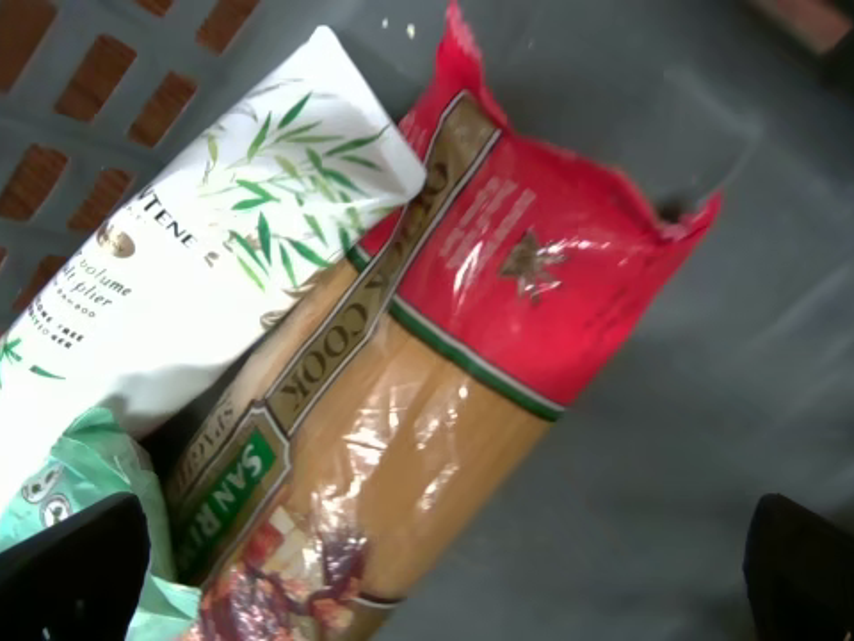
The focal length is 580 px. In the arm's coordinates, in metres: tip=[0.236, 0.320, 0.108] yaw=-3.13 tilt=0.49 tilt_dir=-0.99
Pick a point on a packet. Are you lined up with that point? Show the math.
Packet: pixel (397, 394)
Where the gripper would land: (497, 440)
Gap right in the image ≈ -0.026 m
Gap up in the image ≈ 0.012 m
Image right, in the arm's axes = (cos(yaw), sin(yaw)) = (cos(-3.13), sin(-3.13)) = (-1.000, -0.012)
Image up, in the arm's axes = (-sin(yaw), cos(yaw)) = (0.012, -1.000)
Move = gap right * image right + gap up * image up = -0.026 * (-1.000, -0.012) + 0.012 * (0.012, -1.000) = (0.026, -0.012) m
New position = tip + move = (0.236, 0.320) + (0.026, -0.012) = (0.262, 0.308) m
Distance to move = sqrt(0.026^2 + (-0.012)^2) = 0.029 m
Lined up (within 0.02 m)? 0.029 >= 0.02, so no
